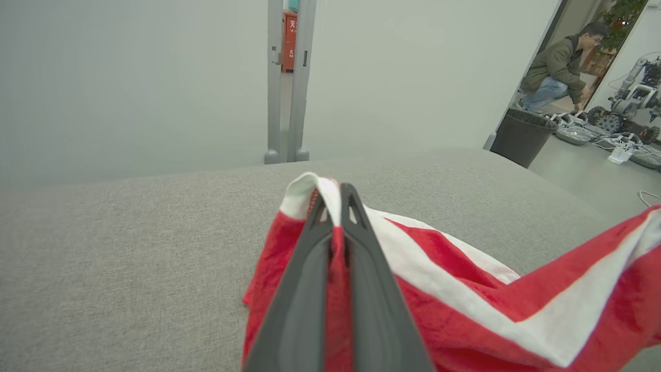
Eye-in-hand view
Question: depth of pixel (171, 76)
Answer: The photo places pixel (171, 76) at a depth of 0.505 m.

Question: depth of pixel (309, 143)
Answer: The photo places pixel (309, 143) at a depth of 0.737 m.

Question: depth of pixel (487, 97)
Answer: The photo places pixel (487, 97) at a depth of 1.005 m.

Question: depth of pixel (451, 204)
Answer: The photo places pixel (451, 204) at a depth of 0.367 m.

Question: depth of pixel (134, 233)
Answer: The photo places pixel (134, 233) at a depth of 0.247 m.

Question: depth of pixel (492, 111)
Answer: The photo places pixel (492, 111) at a depth of 1.073 m.

